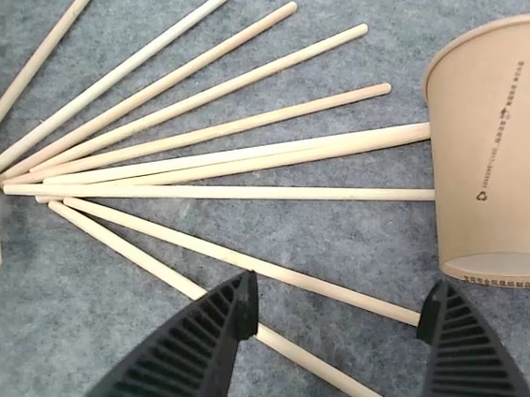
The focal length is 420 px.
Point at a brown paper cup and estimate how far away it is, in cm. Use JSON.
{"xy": [502, 86], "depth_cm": 14.4}
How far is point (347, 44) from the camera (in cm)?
23.2
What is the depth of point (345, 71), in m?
0.224
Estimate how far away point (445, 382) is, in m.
0.096
